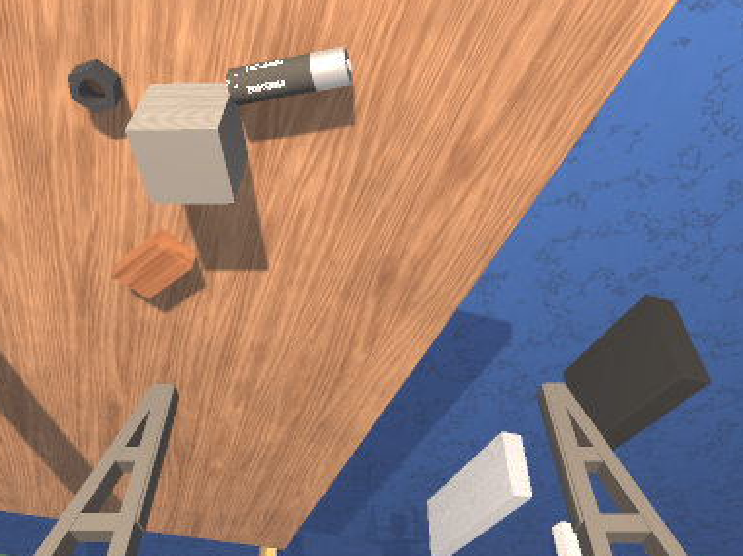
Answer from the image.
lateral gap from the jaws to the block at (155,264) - 15.3 cm to the left.
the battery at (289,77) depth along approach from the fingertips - 23.0 cm.
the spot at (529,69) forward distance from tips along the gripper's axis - 24.7 cm.
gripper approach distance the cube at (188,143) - 20.0 cm.
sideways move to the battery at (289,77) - 3.7 cm to the left.
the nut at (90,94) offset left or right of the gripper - 16.2 cm to the left.
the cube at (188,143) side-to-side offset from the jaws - 9.3 cm to the left.
